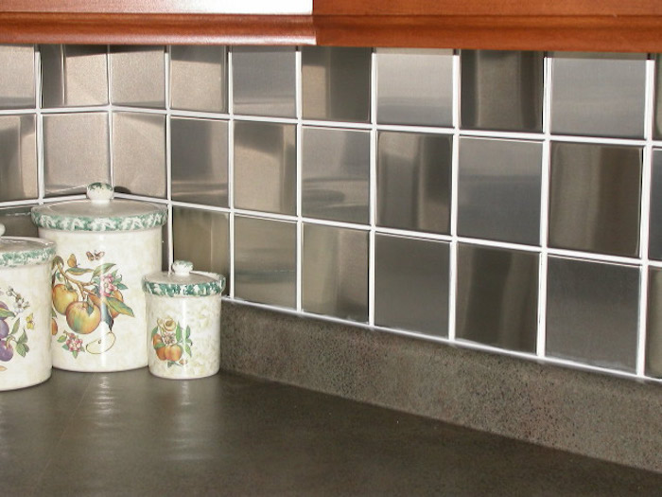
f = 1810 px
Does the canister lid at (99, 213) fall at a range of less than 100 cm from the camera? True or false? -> False
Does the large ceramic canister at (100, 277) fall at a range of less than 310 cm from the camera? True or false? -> True
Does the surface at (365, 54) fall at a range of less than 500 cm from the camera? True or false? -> True
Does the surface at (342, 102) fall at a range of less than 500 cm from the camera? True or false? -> True
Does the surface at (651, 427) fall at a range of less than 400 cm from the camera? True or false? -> True
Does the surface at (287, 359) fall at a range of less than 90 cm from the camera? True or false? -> False
